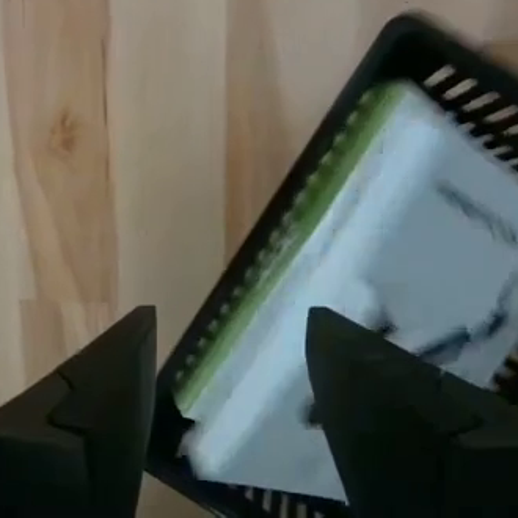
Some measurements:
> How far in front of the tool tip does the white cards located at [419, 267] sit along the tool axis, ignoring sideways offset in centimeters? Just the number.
6.9
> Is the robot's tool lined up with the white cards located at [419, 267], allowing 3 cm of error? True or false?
false
